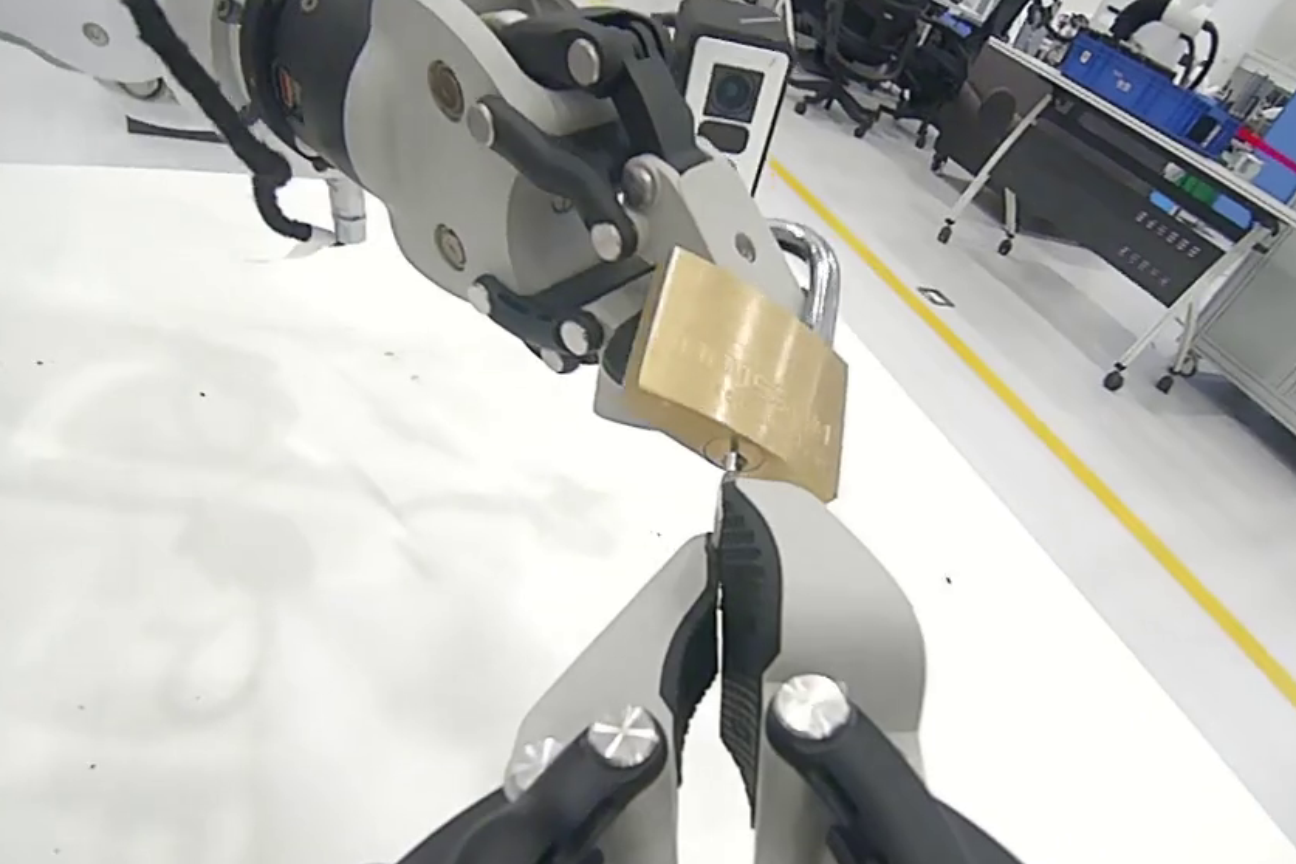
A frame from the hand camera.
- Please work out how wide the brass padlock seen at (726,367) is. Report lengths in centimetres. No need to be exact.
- 3cm
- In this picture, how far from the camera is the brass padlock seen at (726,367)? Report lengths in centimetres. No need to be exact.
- 14cm
